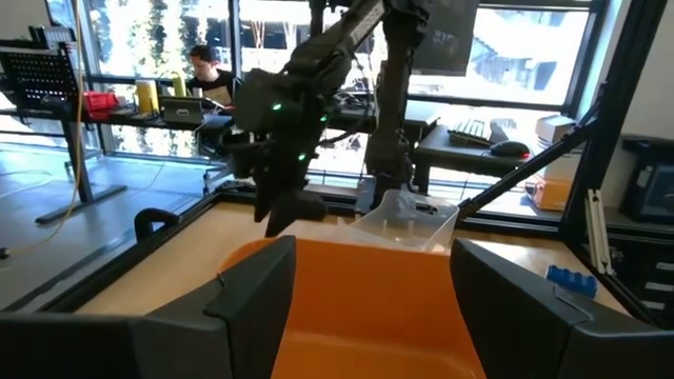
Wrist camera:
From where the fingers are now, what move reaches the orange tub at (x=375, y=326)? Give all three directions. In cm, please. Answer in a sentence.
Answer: The move is 2.9 cm to the right, 21.7 cm down and 21.1 cm forward.
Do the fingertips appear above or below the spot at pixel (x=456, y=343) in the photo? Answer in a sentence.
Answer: The fingertips appear above the spot at pixel (x=456, y=343) in the photo.
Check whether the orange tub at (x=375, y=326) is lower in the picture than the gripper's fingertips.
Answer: Yes.
